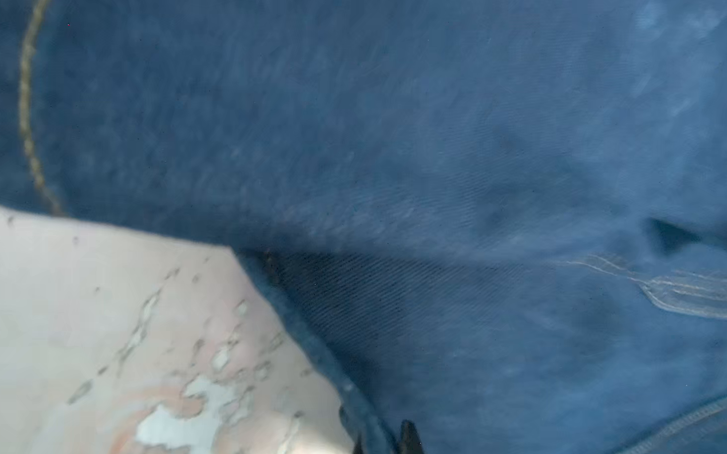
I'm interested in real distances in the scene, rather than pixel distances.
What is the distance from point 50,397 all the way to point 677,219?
0.240 meters

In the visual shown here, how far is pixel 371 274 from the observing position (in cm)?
11.5

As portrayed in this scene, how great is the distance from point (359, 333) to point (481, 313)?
0.146 feet

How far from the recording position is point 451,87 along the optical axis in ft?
0.370

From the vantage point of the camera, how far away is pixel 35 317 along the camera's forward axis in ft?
0.327

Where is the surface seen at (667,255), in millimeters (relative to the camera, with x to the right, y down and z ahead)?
(128, 11, 131)

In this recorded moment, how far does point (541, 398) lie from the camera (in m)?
0.122

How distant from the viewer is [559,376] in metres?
0.123

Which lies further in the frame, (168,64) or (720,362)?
(720,362)

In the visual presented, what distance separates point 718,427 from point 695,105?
0.147 meters

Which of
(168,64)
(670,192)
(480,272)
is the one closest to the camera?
(168,64)

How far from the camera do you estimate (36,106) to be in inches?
3.64

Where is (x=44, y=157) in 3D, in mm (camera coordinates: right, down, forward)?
(-86, -18, 97)

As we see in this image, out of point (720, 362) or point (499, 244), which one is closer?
point (499, 244)

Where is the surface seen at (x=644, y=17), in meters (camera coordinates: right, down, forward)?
(0.118, -0.082, 0.135)

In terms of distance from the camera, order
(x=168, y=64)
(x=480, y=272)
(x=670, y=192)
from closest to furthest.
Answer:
(x=168, y=64), (x=480, y=272), (x=670, y=192)

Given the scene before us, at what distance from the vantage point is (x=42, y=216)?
0.331 ft

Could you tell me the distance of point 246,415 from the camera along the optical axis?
0.364 ft

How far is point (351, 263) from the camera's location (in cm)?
11.5

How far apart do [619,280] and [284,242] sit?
0.442ft

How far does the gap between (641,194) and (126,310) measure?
0.197 meters

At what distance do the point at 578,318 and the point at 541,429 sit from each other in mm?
43

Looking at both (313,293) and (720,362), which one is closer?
(313,293)
